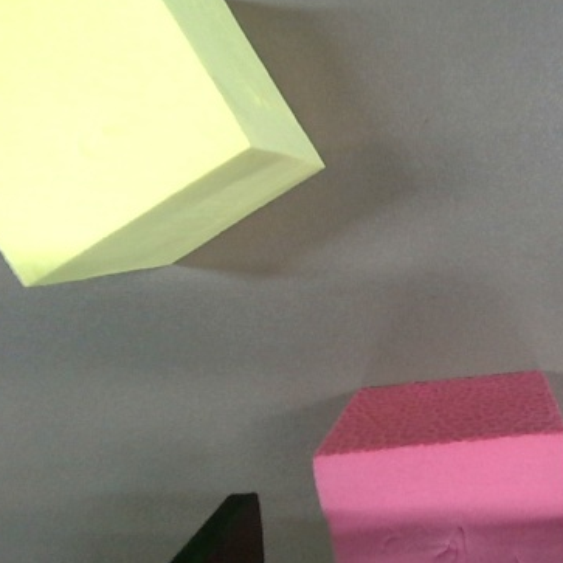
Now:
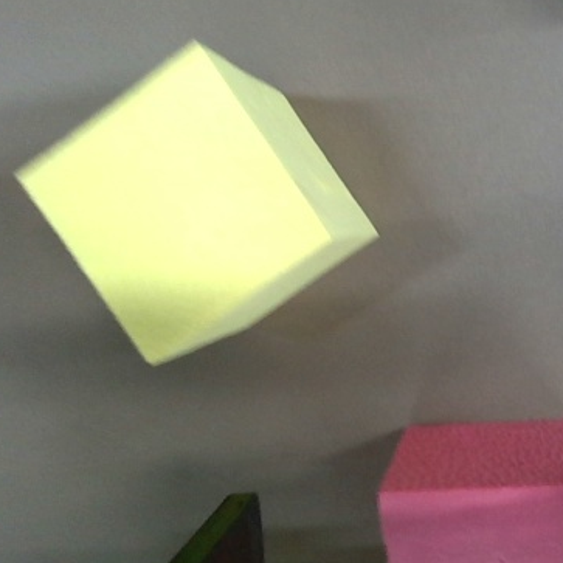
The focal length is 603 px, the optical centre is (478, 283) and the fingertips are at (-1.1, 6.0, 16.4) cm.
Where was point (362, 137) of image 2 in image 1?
[310, 52]
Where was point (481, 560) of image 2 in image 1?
[438, 529]
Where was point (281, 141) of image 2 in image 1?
[202, 33]
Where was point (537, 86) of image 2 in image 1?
[513, 7]
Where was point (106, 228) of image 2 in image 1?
out of view
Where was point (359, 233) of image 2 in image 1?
[294, 153]
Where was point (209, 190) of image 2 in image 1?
[104, 80]
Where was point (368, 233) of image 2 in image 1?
[309, 158]
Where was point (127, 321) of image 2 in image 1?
out of view
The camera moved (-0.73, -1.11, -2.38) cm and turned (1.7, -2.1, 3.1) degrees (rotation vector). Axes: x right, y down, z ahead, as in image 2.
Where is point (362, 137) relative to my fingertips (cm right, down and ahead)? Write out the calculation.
Same point in image 1: (310, 52)
Lens distortion: small
Corrected for the turn = (310, 52) rotated by (-1.7, 2.1, -3.1) degrees = (324, 83)
Disparity in y = 83 - 137 = -54 px
Pixels from centre = 83 - 283 = -200 px
Depth = (focal length * move down - pixels from centre * move ahead) / disparity = (603 * (-1.11) - (-200) * (-2.38)) / (-54) = (-669.33 - 476) / (-54) = -1145.33 / (-54) = 21.2 cm
Right of the camera = (x - centre x) * depth / focal length = (362 - 478) * 21.2 / 603 = -4.1 cm
Down from the camera = (y - centre y) * depth / focal length = (137 - 283) * 21.2 / 603 = -5.1 cm
Offset = (right, down, depth) - fingertips = (-4.1, -5.1, 21.2) - (-1.1, 6.0, 16.4) = (-3.0, -11.1, 4.8) cm
Between the fingers? no
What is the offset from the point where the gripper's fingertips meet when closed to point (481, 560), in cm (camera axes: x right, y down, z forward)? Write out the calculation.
Same point in image 1: (438, 529)
Lens distortion: small
Corrected for the turn = (438, 529) rotated by (-1.7, 2.1, -3.1) degrees = (474, 551)
Disparity in y = 551 - 560 = -9 px, too small to triangulate
Estimated depth ~ 16.0 cm
Right of the camera = (x - centre x) * depth / focal length = (481 - 478) * 16.0 / 603 = 0.1 cm
Down from the camera = (y - centre y) * depth / focal length = (560 - 283) * 16.0 / 603 = 7.3 cm
Offset = (right, down, depth) - fingertips = (0.1, 7.3, 16.0) - (-1.1, 6.0, 16.4) = (1.2, 1.3, -0.4) cm
Between the fingers? maybe
